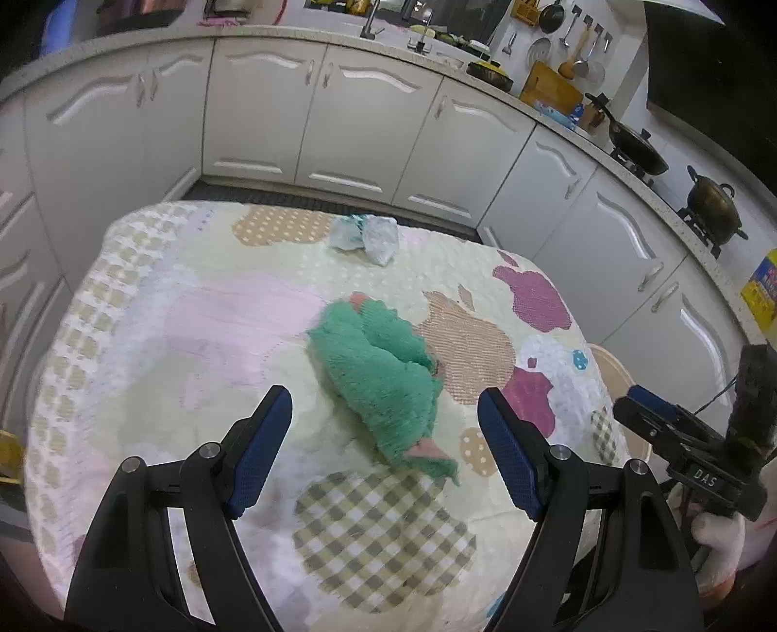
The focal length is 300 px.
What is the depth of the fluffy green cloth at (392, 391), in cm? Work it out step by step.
True span ≈ 5.7 cm
Edge pixels: (359, 415), (434, 363)
Apparent span = √((434 - 359)² + (415 - 363)²) = 91 px
Depth = focal length × true span / apparent span = 300 × 5.7 / 91 = 18.8 cm
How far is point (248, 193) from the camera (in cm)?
116.4
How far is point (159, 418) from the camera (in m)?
0.14
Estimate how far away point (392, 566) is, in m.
0.13
